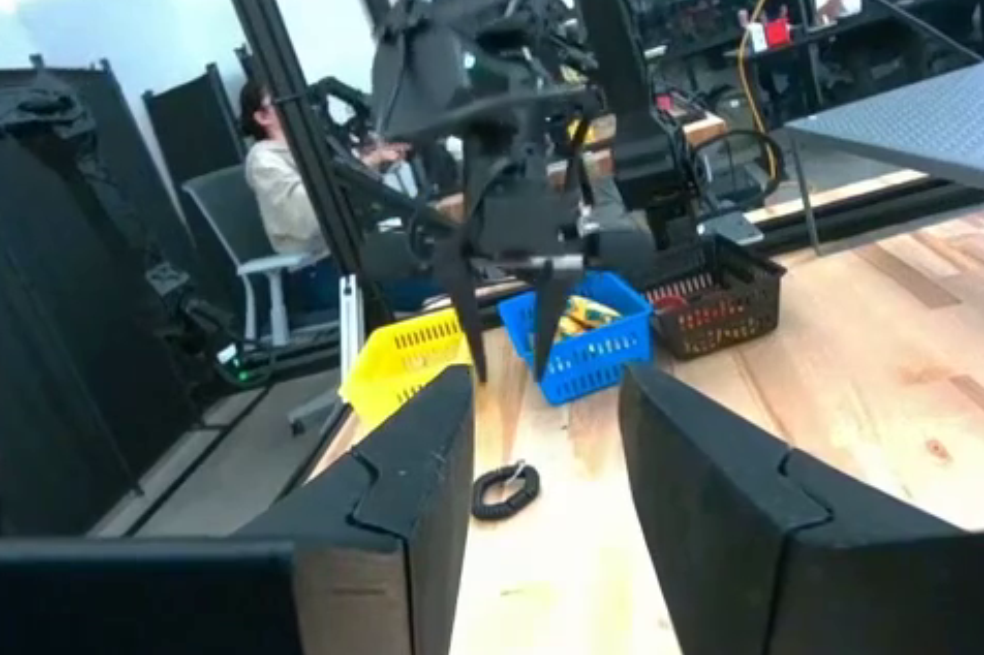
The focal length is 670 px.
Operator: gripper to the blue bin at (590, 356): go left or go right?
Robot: Right
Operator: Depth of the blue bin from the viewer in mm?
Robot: ~542 millimeters
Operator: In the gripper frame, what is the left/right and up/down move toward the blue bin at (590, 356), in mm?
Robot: Right: 62 millimeters, then down: 187 millimeters
